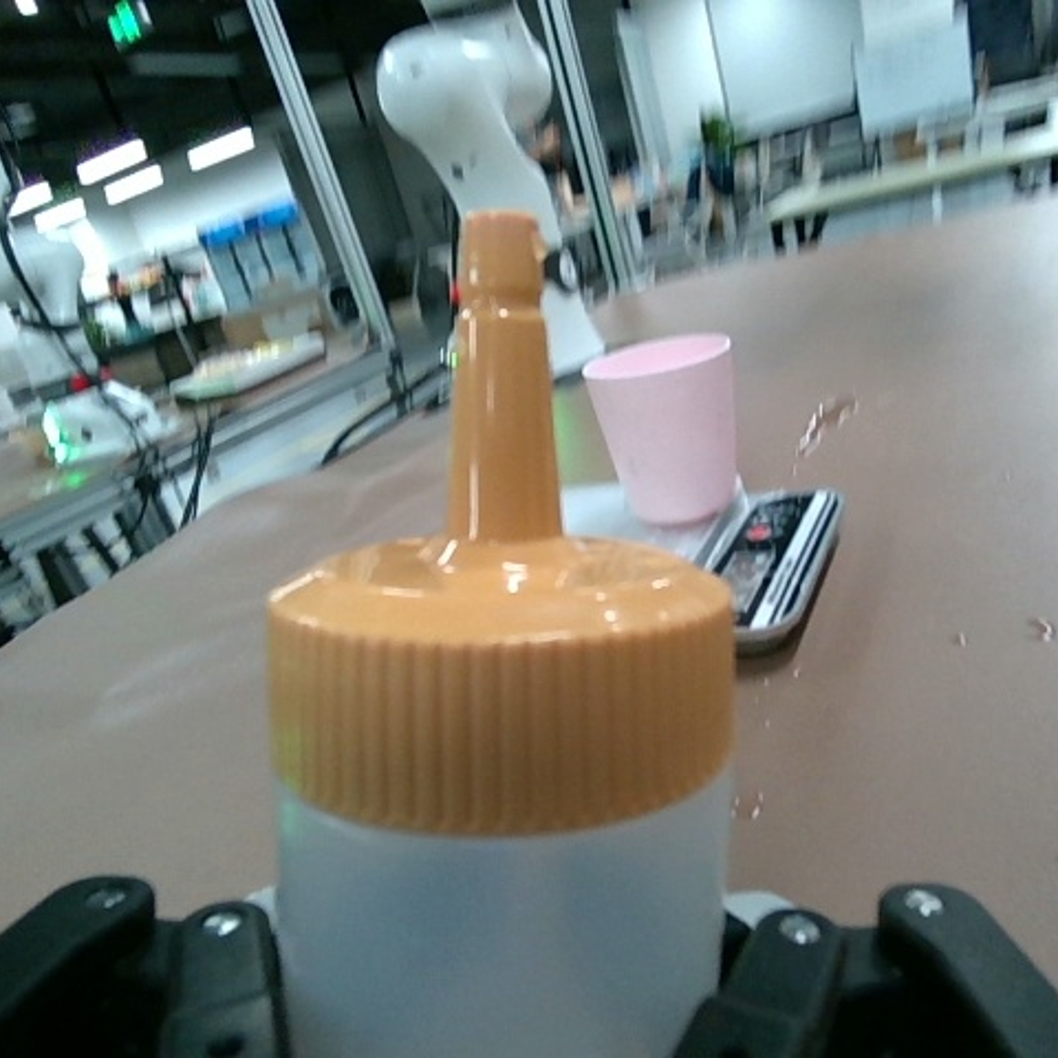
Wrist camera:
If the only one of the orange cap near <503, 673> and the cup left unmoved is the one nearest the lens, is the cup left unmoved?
no
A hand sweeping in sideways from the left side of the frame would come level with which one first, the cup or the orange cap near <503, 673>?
the orange cap
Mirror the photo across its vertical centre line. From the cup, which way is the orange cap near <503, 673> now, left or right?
right
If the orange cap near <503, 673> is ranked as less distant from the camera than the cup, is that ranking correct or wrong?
correct
